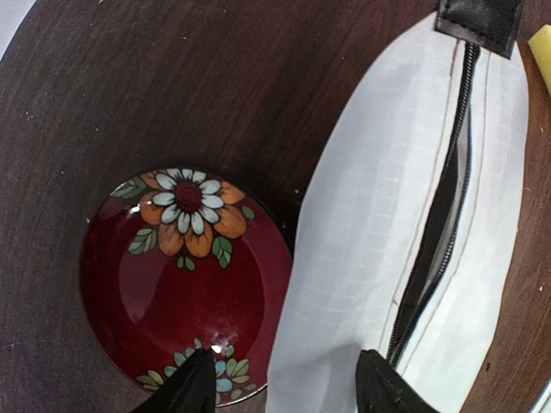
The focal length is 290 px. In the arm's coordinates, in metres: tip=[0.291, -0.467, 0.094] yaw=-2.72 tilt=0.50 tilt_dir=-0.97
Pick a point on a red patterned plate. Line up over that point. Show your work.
Red patterned plate: at (186, 261)
Spot straight below the gripper: (299, 309)
Error right in the image ≈ -0.070 m
Error up in the image ≈ 0.029 m
Image right, in the arm's axes = (cos(yaw), sin(yaw)) = (cos(-2.72), sin(-2.72)) = (-0.912, -0.409)
Image up, in the arm's axes = (-sin(yaw), cos(yaw)) = (0.409, -0.912)
Move = error right · image right + error up · image up = -0.070 · (-0.912, -0.409) + 0.029 · (0.409, -0.912) = (0.076, 0.002) m
New position = tip + move = (0.291, -0.467) + (0.076, 0.002) = (0.367, -0.465) m
Distance to move = √(0.076² + 0.002²) = 0.076 m
Already lined up (within 0.02 m)? 0.076 ≥ 0.02, so no
